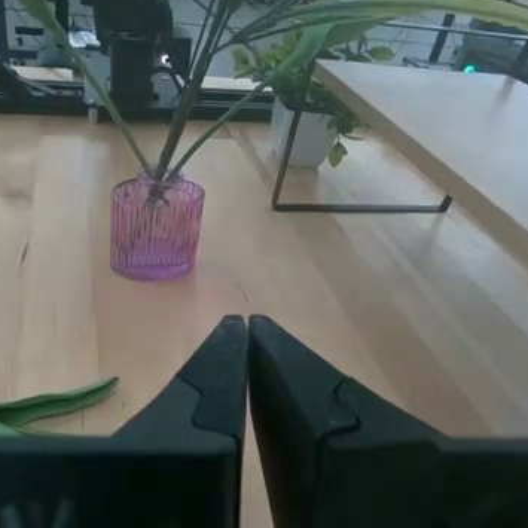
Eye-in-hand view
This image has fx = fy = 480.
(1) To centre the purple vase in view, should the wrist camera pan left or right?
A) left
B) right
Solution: A
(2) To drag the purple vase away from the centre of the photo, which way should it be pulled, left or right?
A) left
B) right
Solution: A
